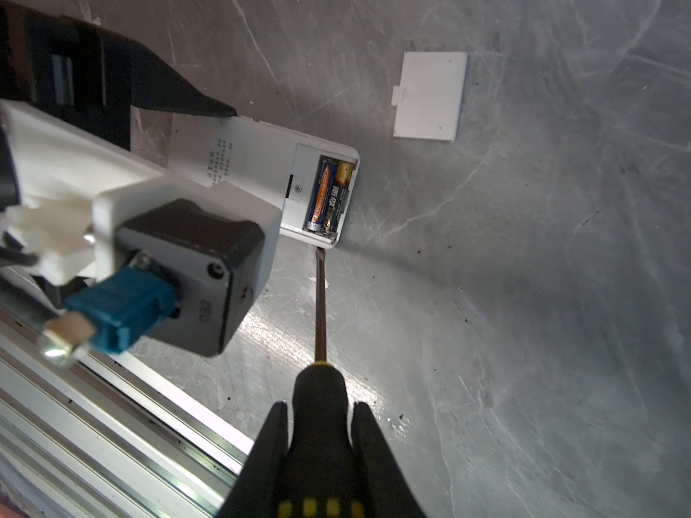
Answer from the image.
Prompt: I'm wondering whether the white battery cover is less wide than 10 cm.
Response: yes

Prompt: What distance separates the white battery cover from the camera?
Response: 18.3 cm

